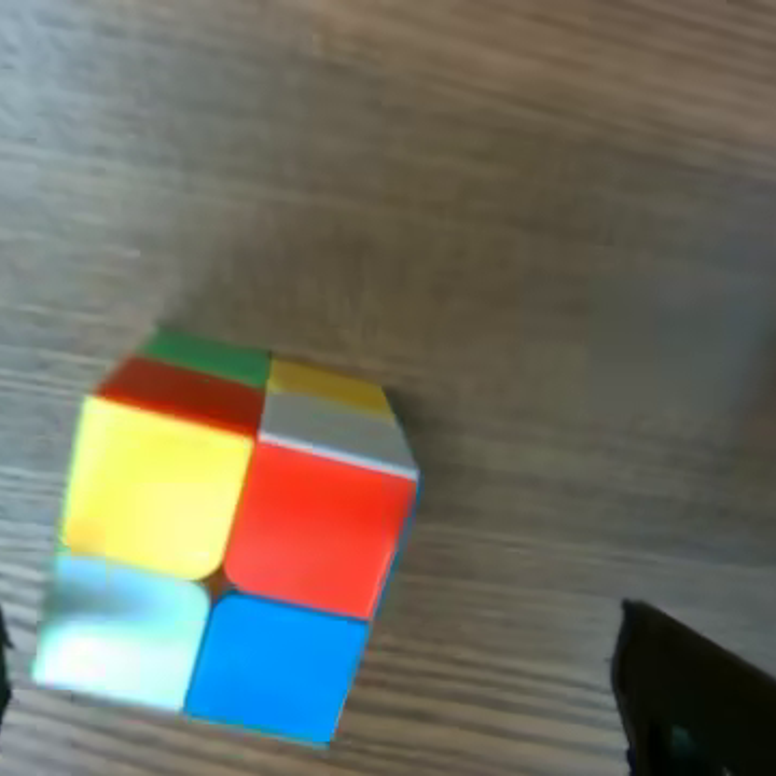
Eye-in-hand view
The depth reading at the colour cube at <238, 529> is 4 in.
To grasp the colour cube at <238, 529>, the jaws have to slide left.
